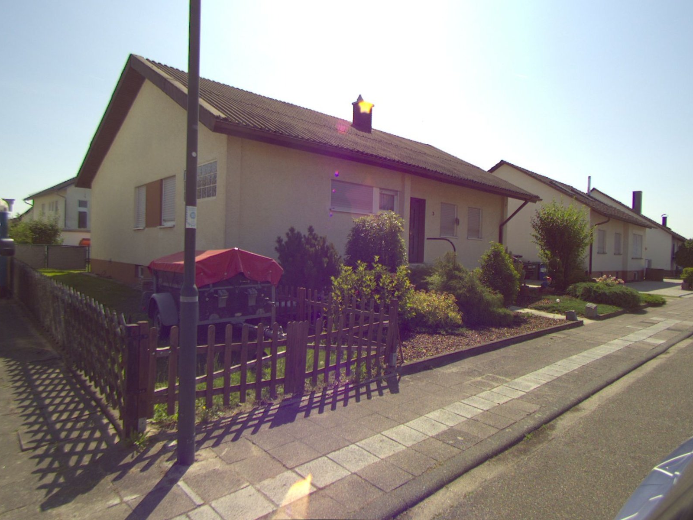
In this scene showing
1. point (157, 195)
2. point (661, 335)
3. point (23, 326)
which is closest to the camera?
point (23, 326)

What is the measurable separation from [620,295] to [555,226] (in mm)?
4307

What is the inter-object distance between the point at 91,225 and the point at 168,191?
807 centimetres

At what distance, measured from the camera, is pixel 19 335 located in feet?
20.0

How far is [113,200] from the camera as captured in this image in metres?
14.8

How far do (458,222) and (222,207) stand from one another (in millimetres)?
9846

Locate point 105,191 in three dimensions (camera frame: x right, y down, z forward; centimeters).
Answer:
(-902, -245, 1558)

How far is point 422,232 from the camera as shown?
581 inches

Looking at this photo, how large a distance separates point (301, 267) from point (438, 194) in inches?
337

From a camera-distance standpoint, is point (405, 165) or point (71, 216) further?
point (71, 216)

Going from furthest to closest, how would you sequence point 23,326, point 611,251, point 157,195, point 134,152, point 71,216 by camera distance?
point 71,216, point 611,251, point 134,152, point 157,195, point 23,326

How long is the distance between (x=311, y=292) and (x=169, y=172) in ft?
19.8

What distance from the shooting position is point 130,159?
13.4 metres

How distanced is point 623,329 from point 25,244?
880 inches

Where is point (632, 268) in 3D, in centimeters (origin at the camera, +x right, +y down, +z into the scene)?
(1917, 52, 3007)

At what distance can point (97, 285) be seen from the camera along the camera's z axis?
39.4 ft

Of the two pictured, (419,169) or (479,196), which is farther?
(479,196)

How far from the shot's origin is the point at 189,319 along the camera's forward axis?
213 inches

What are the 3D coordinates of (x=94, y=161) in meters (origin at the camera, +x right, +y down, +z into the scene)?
(-9.64, -3.60, 15.88)

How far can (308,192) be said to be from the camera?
34.1 feet

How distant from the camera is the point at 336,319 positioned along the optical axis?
6.88 m

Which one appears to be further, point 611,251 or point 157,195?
point 611,251

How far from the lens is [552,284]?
13.9 metres
